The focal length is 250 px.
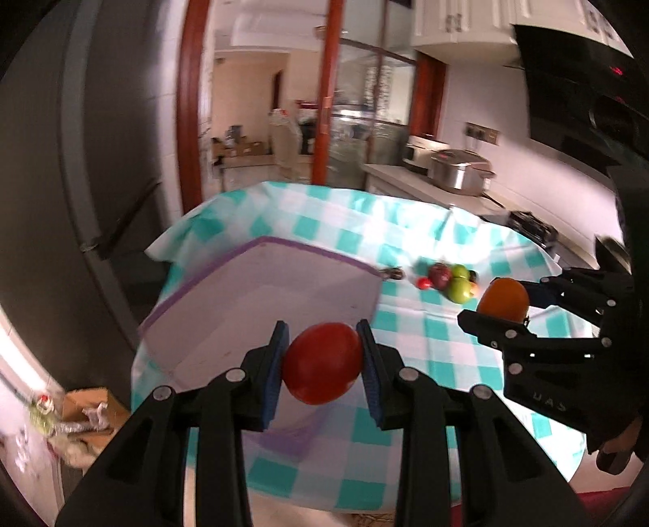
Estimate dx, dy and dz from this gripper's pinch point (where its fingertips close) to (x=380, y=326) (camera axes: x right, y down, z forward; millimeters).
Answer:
(110, 79, 338)

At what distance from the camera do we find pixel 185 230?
39.5 cm

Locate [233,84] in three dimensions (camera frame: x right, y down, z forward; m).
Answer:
(-1.922, -3.923, 4.013)

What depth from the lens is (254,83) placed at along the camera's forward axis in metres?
4.160

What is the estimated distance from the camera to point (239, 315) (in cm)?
46.3

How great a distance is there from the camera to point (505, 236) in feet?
1.934

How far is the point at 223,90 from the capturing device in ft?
13.176

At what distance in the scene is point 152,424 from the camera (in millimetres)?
50

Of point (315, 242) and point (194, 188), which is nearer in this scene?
point (315, 242)

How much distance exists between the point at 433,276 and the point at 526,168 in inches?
38.80

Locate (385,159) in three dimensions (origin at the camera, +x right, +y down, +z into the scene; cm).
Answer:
(45.3, -80.5, 168.7)

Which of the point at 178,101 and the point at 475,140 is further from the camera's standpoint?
the point at 475,140

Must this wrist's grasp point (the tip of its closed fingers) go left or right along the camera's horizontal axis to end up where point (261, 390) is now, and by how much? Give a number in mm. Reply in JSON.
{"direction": "left", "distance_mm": 20}

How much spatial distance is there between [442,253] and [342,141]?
1.312 m

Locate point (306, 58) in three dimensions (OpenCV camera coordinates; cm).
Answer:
(-31.7, -377.7, 333.9)

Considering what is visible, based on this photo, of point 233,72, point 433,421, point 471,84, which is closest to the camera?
point 433,421

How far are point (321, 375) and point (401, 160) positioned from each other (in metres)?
1.831

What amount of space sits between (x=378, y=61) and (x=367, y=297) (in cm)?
168.0

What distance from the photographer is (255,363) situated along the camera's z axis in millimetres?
86

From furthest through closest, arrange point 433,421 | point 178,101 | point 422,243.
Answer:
point 178,101, point 422,243, point 433,421

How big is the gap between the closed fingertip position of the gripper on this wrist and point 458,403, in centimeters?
8.0

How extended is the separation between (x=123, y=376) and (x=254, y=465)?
727 mm

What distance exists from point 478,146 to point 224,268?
149.8 centimetres

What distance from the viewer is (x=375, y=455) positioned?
25.6cm

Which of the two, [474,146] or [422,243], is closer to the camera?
[422,243]

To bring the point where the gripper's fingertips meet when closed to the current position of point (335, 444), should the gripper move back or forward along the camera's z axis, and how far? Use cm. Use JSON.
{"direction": "forward", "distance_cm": 14.2}

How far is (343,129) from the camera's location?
1.547 meters
